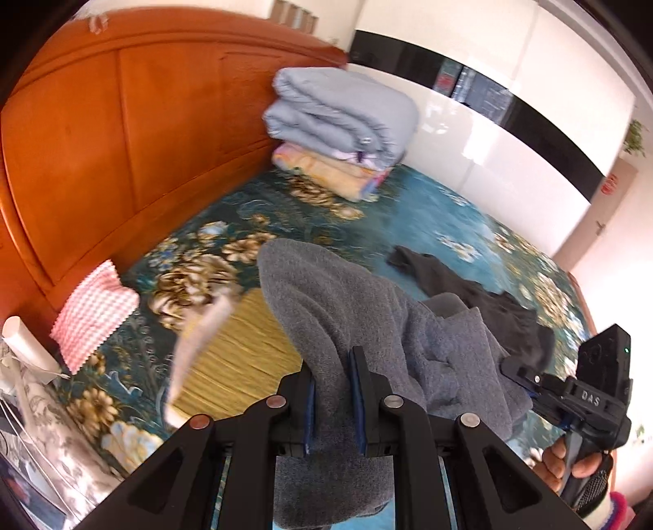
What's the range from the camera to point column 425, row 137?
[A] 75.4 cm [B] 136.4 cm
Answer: [B]
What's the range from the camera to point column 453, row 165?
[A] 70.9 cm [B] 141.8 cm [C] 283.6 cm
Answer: [B]
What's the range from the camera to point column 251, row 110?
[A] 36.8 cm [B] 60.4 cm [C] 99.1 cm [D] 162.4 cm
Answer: [B]
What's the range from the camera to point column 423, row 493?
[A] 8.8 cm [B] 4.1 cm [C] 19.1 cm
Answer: [B]
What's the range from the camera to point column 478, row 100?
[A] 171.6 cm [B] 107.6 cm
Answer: [B]
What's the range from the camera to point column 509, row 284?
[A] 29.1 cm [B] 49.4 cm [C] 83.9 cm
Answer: [C]
